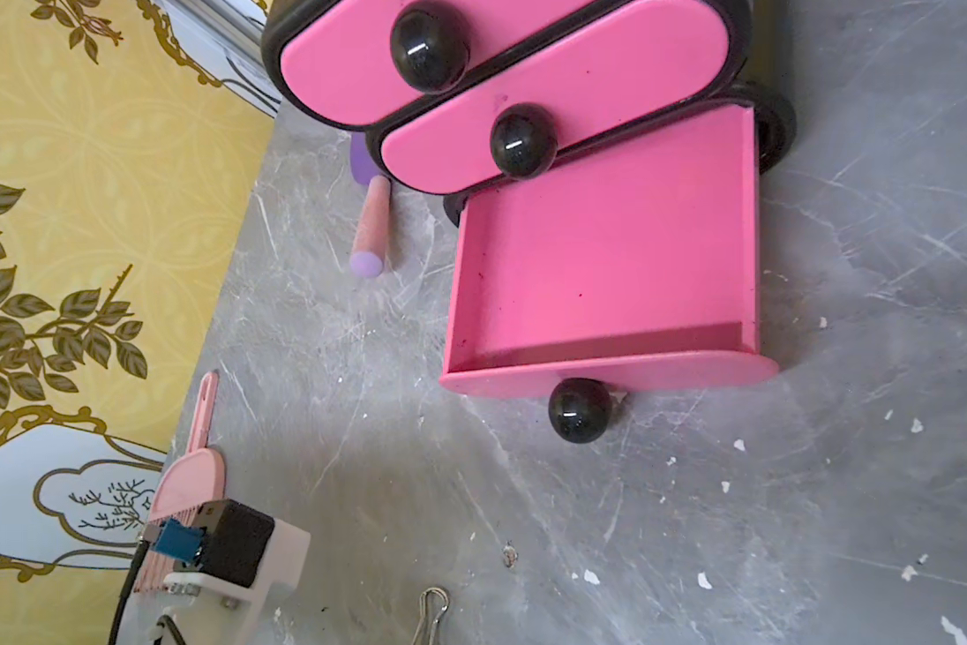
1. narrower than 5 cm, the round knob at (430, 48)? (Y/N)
Y
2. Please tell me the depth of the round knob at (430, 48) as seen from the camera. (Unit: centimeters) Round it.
Roughly 22 cm.
